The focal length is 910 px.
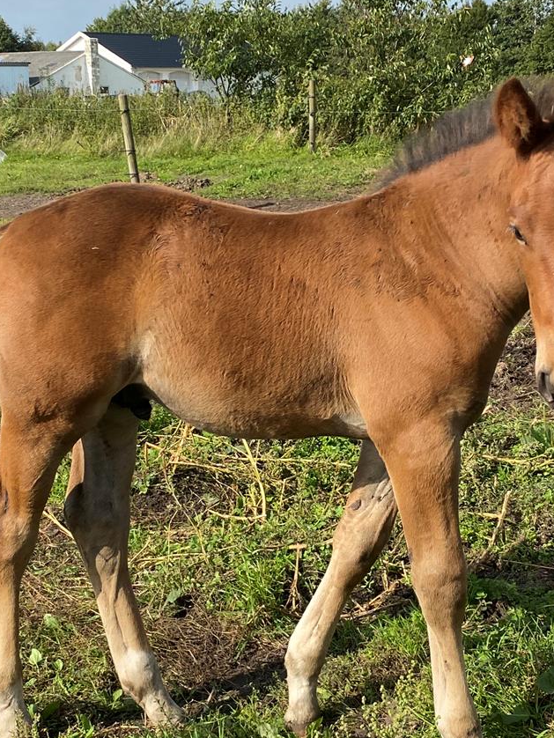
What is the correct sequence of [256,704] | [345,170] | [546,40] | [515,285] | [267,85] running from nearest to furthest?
1. [515,285]
2. [256,704]
3. [345,170]
4. [267,85]
5. [546,40]

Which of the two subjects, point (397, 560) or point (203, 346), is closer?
point (203, 346)

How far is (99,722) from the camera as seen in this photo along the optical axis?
3.31 m

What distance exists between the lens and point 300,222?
3118 mm

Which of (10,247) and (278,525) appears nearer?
(10,247)

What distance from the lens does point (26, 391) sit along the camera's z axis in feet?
9.61

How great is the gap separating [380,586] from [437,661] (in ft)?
3.93

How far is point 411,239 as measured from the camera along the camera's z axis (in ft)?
9.65

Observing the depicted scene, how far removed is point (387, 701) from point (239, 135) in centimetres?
2005

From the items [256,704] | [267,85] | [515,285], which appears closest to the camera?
[515,285]

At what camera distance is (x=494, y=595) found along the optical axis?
12.9ft

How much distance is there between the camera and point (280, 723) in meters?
3.20

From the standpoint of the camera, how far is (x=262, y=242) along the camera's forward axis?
9.96 feet

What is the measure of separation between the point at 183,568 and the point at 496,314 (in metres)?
2.08

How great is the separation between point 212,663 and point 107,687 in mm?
431

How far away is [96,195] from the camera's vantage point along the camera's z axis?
10.4 feet

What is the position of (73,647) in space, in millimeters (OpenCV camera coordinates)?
(-839, 1150, 3695)

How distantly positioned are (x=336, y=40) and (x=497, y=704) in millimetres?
22941

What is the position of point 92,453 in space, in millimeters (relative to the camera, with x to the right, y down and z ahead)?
(-685, 314, 3360)

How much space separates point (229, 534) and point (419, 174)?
2096mm

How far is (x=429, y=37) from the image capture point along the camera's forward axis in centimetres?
2200

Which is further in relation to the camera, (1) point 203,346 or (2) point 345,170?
(2) point 345,170

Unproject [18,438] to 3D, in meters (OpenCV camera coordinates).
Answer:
(-0.86, 0.23, 3.00)
